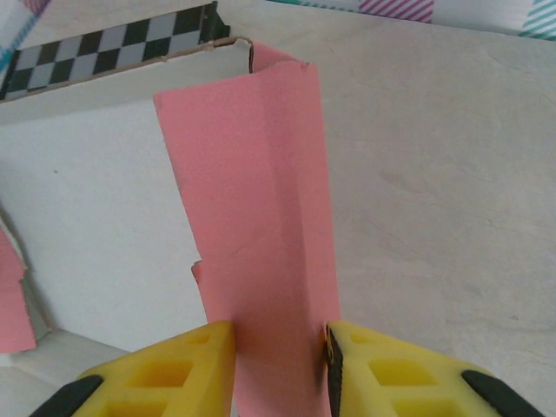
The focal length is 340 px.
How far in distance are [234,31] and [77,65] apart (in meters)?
0.224

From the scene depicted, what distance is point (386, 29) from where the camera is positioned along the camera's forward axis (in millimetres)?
385

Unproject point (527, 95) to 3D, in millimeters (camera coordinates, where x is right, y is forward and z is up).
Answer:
(237, 316, 107)

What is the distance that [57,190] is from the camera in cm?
17.0

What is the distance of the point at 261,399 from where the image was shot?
9.5 cm

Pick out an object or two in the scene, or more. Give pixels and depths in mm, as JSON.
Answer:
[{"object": "checkered board", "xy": [104, 43], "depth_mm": 468}]

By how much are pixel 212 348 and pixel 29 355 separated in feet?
0.647

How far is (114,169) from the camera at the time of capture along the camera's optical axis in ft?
0.509

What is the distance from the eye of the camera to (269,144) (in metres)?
0.072

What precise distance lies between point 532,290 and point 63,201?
33.4cm

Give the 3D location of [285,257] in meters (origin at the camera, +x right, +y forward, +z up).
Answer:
(0.003, 0.079, -0.011)

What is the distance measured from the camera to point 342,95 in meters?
0.377

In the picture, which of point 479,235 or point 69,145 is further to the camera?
point 479,235

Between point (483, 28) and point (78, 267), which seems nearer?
point (78, 267)

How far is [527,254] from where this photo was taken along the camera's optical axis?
0.278 meters

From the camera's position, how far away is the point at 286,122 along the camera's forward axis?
0.068m

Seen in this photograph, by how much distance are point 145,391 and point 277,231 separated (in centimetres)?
4.0

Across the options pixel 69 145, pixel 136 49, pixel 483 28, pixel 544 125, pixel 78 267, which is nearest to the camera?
pixel 69 145
